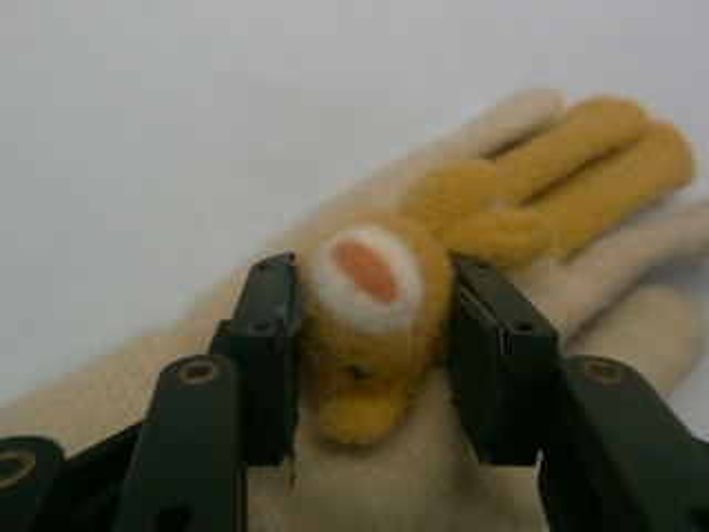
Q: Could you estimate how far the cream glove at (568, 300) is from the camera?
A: Somewhere near 4.8 inches.
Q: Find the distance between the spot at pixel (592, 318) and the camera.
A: Approximately 5.3 inches.
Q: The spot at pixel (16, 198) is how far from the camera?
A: It's roughly 6.2 inches from the lens.
